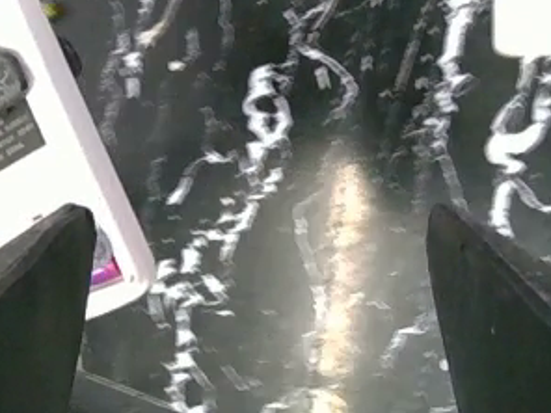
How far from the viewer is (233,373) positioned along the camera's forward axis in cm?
41.4

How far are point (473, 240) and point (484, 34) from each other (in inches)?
9.49

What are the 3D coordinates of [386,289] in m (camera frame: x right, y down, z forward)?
(0.055, 0.041, 0.370)

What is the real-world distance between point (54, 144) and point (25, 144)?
1.1 centimetres

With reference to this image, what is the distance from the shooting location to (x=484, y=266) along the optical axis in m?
0.11

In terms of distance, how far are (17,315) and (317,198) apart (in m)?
0.28

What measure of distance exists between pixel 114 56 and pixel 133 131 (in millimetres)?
47

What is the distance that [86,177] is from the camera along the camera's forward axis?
0.21m

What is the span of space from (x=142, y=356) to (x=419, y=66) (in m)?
0.23

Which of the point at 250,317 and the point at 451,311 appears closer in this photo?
the point at 451,311

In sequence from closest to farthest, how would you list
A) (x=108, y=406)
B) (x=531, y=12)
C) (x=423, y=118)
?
1. (x=531, y=12)
2. (x=423, y=118)
3. (x=108, y=406)

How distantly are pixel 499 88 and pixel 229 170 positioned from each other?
0.493ft

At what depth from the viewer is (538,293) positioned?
3.88 inches

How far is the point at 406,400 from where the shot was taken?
1.218 feet

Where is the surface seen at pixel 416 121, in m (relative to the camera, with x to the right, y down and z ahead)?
(0.069, -0.042, 0.355)

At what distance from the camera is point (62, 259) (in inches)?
4.99

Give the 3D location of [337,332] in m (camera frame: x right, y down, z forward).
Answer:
(0.032, 0.064, 0.384)

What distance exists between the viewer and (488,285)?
11.1 cm

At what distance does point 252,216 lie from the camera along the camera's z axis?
0.40 m

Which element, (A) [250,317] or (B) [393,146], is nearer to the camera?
(B) [393,146]

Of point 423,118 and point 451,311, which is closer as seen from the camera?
point 451,311

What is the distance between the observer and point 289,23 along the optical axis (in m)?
0.38

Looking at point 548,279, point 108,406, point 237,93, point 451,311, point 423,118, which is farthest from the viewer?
point 108,406
